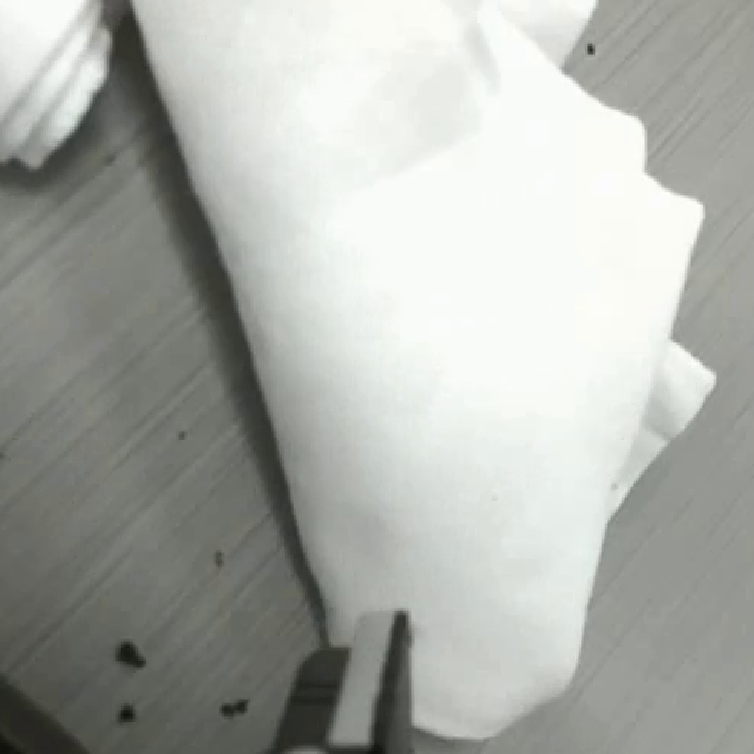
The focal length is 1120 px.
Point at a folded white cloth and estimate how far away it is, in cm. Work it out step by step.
Pixel: (455, 388)
Endpoints: (255, 372), (697, 233)
Span in pixels = √((697 − 255)² + (372 − 233)²) = 463 px
True span ≈ 10.1 cm
Depth = focal length × true span / span in pixels = 1120 × 10.1 / 463 = 24.4 cm
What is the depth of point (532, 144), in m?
0.23
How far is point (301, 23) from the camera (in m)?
0.20
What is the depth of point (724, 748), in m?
0.37
